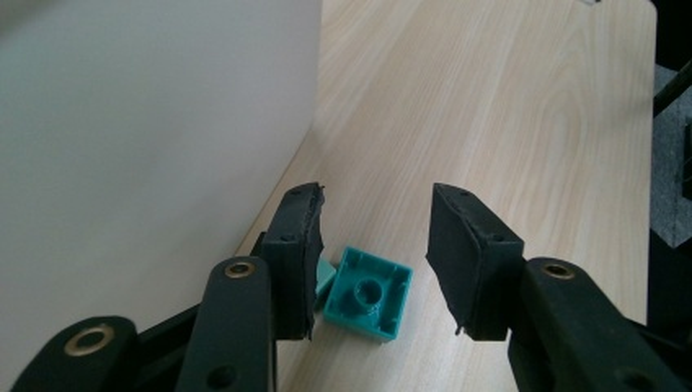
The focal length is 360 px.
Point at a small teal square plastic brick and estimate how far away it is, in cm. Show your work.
Pixel: (364, 307)
Opposite edges: (357, 330), (383, 258)
Apparent span = sqrt((383 - 357)**2 + (330 - 258)**2) = 77 px
Real span ~ 3.3 cm
Distance from the camera = focal length * real span / apparent span = 360 * 3.3 / 77 = 15.4 cm
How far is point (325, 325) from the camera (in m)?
0.165
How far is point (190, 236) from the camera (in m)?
0.122
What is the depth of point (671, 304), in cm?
24.3
